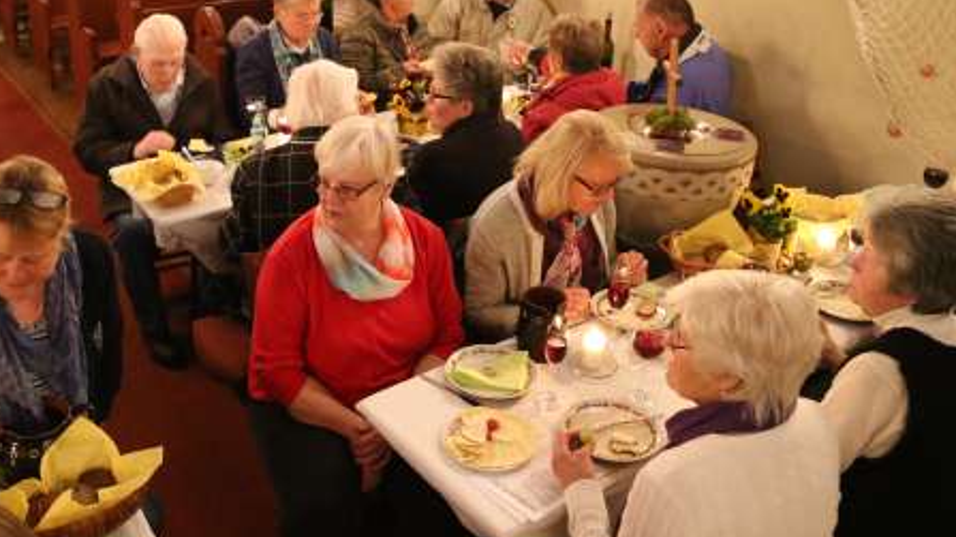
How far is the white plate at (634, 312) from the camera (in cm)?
260.5
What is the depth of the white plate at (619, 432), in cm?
216.8
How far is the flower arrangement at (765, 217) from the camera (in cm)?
298.0
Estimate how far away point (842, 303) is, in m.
2.773
